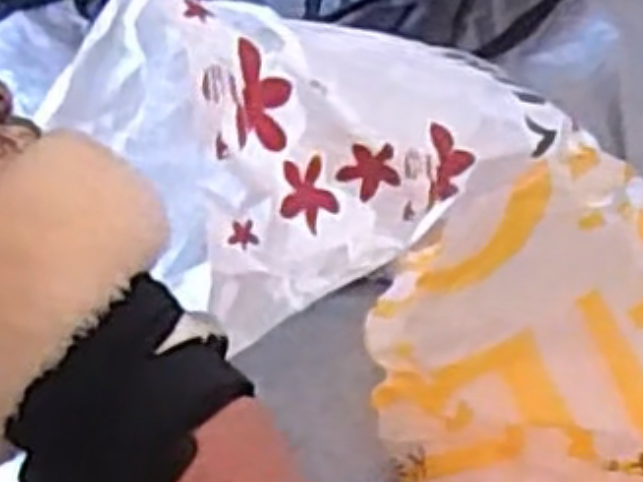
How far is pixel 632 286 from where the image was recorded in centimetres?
56.1

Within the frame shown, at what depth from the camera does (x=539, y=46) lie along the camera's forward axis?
92.8 centimetres

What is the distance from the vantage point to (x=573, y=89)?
0.892 m

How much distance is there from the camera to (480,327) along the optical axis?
55.4cm

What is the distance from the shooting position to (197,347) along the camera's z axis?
1.394 ft

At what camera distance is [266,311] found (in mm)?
672

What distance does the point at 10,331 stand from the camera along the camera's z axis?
386mm

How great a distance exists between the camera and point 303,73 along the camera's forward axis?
649mm

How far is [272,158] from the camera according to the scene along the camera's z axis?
0.647m
